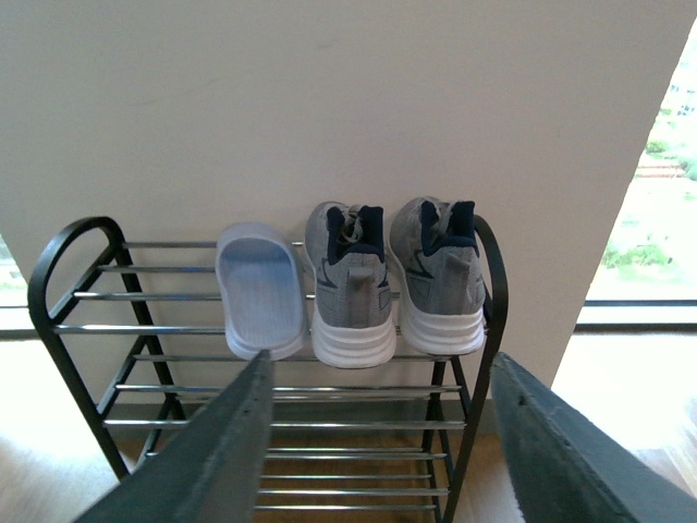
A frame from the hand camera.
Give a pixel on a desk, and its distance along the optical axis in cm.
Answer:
not in view
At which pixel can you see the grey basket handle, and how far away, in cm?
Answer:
grey basket handle not found
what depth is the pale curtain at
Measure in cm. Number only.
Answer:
not in this picture
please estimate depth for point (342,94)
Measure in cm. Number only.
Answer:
51.2
